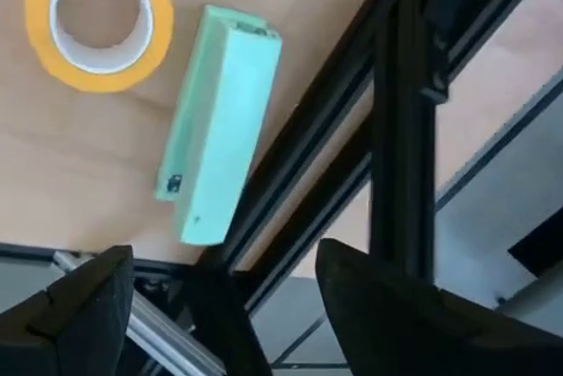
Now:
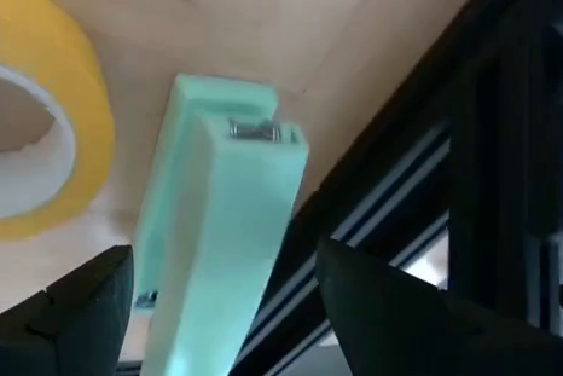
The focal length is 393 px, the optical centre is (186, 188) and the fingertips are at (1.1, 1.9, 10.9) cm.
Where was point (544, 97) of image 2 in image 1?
[419, 15]
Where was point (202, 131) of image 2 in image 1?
[220, 28]
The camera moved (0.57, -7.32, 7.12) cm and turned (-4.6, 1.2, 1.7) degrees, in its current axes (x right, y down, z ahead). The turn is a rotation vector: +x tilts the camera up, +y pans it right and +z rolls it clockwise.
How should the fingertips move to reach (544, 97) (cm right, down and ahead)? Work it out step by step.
In image 1: (419, 15)
Lens distortion: small
Without the rotation = (419, 15) rotated by (4.6, -1.2, -1.7) degrees = (411, -29)
Shift in x = 411 − 544 = -133 px
Pixels from centre = 411 − 186 = 225 px
Depth = (focal length × move right − pixels from centre × move ahead) ÷ shift = (393 × 0.57 − 225 × 7.12) ÷ (-133) = (224.01 − 1602) ÷ (-133) = -1377.99 ÷ (-133) = 10.4 cm
Right of the camera = (x − centre x) × depth ÷ focal length = (544 − 186) × 10.4 ÷ 393 = 9.5 cm
Down from the camera = (y − centre y) × depth ÷ focal length = (97 − 188) × 10.4 ÷ 393 = -2.4 cm
Offset = (right, down, depth) − fingertips = (9.5, -2.4, 10.4) − (1.1, 1.9, 10.9) = (8.4, -4.3, -0.5) cm
Would the fingertips close on that exact spot? no
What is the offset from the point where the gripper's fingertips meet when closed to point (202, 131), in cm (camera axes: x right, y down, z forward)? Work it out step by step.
In image 1: (220, 28)
Lens distortion: small
Without the rotation = (220, 28) rotated by (4.6, -1.2, -1.7) degrees = (207, -11)
Shift in y = -11 − 131 = -142 px
Pixels from centre = -11 − 188 = -199 px
Depth = (focal length × move down − pixels from centre × move ahead) ÷ shift = (393 × (-7.32) − (-199) × 7.12) ÷ (-142) = (-2876.76 − (-1416.88)) ÷ (-142) = -1459.88 ÷ (-142) = 10.3 cm
Right of the camera = (x − centre x) × depth ÷ focal length = (202 − 186) × 10.3 ÷ 393 = 0.4 cm
Down from the camera = (y − centre y) × depth ÷ focal length = (131 − 188) × 10.3 ÷ 393 = -1.5 cm
Offset = (right, down, depth) − fingertips = (0.4, -1.5, 10.3) − (1.1, 1.9, 10.9) = (-0.7, -3.4, -0.6) cm
Would the fingertips close on that exact spot? no
